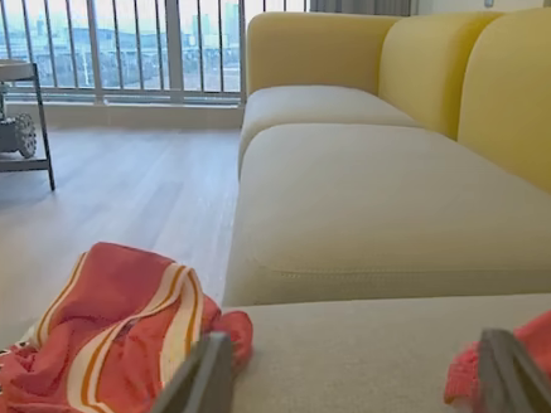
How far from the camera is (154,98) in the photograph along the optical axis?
14.042 ft

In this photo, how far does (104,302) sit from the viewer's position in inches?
16.09

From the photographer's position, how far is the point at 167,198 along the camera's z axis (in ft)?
8.078

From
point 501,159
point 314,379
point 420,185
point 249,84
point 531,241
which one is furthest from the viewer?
point 249,84

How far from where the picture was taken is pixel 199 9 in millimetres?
4159

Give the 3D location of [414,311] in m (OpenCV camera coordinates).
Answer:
(0.121, 0.091, 0.521)

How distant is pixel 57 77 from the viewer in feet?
14.021

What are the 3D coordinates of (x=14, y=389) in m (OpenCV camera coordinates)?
(-0.133, 0.094, 0.321)

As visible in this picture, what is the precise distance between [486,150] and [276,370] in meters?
1.270

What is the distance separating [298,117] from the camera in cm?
193.4

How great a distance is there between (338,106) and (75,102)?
2561 mm

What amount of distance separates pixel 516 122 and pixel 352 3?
271.4 cm

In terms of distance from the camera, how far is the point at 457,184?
1.082m

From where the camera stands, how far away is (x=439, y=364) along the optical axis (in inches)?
16.63

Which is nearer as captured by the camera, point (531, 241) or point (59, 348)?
point (59, 348)

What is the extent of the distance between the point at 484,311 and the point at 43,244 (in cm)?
165.2

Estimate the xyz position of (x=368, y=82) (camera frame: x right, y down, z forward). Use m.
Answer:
(0.454, -0.589, 3.037)

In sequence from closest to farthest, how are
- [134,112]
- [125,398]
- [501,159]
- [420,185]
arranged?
1. [125,398]
2. [420,185]
3. [501,159]
4. [134,112]

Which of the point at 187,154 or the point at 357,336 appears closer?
the point at 357,336

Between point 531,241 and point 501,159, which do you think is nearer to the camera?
point 531,241

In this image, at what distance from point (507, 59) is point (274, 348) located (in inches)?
48.48

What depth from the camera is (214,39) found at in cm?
419.0

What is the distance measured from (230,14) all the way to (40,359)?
401.0cm
